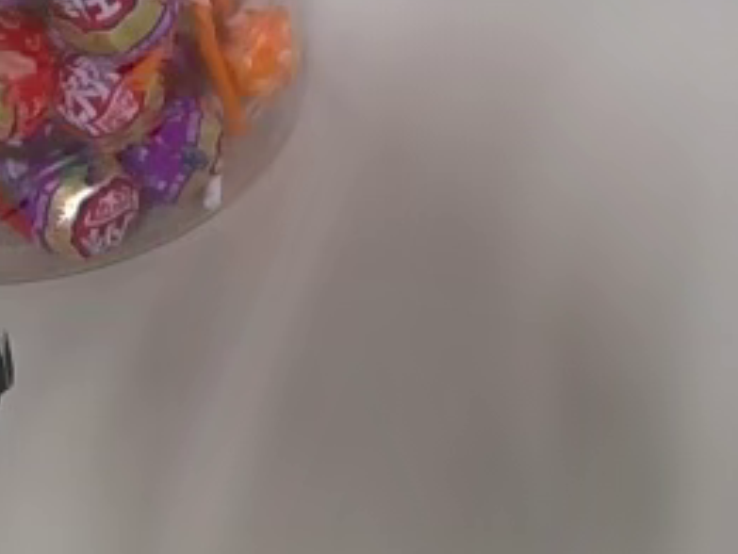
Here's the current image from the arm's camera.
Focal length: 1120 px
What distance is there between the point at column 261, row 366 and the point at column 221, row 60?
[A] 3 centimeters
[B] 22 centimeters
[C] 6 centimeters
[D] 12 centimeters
[C] 6 centimeters
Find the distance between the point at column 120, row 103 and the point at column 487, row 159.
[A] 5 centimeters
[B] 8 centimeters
[B] 8 centimeters
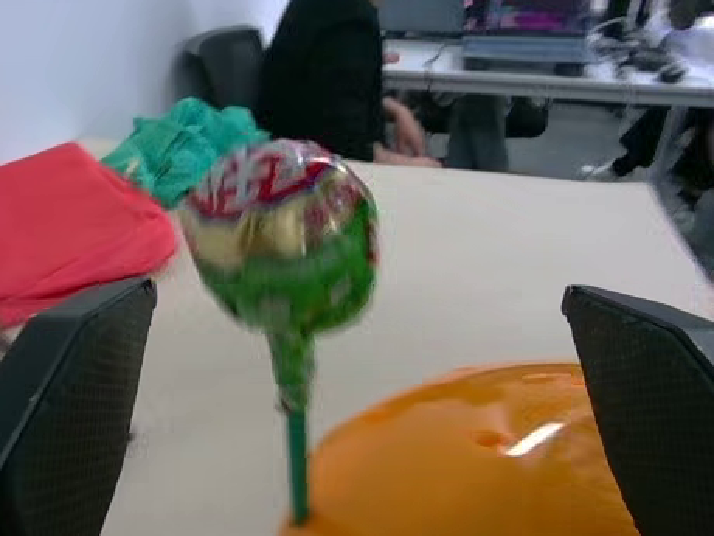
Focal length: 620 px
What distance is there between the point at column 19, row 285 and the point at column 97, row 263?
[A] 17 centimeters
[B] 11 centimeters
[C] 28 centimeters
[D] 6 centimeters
[D] 6 centimeters
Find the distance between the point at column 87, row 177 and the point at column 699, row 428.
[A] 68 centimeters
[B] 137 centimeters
[A] 68 centimeters
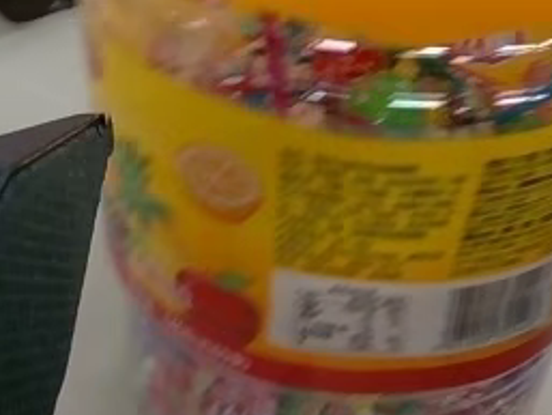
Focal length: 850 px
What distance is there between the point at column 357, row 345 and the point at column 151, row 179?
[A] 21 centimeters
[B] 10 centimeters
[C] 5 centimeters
[C] 5 centimeters
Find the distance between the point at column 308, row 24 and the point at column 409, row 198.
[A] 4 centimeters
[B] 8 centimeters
[A] 4 centimeters
